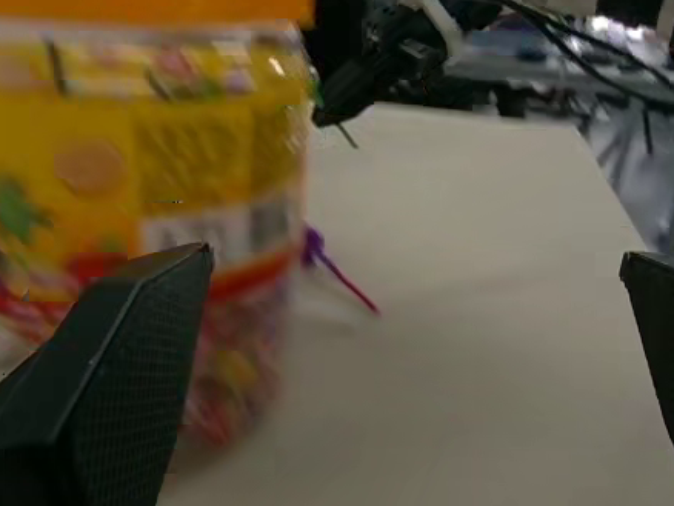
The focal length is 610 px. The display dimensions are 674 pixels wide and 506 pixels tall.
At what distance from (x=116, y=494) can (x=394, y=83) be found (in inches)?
14.18

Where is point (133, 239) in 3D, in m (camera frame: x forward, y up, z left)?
(0.175, 0.004, 0.057)

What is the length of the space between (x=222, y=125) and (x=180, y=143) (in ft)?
0.04

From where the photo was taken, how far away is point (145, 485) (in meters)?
0.07

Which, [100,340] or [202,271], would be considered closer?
[100,340]

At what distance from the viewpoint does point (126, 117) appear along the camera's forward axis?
0.16 m

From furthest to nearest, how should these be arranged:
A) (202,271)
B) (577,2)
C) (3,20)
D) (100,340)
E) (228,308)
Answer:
(577,2), (228,308), (3,20), (202,271), (100,340)

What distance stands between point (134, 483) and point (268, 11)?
5.56 inches

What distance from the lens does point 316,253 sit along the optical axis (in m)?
0.41

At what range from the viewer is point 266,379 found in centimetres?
23.9

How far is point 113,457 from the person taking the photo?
0.218ft

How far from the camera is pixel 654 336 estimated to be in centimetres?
8.9

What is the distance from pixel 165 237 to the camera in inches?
7.05

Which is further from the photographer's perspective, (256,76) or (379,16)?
(379,16)

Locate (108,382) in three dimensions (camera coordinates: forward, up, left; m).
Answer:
(0.065, -0.013, 0.024)

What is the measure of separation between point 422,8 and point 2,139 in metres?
0.28

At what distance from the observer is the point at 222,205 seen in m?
0.18

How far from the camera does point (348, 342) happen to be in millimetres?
331

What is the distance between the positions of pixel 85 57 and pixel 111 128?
1.8 cm

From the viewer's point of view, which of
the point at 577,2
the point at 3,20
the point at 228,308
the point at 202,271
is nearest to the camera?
the point at 202,271

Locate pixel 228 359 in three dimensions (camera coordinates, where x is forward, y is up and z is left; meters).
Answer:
(0.225, -0.039, 0.039)

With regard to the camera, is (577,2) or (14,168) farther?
(577,2)

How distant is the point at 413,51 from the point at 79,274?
27.4 cm
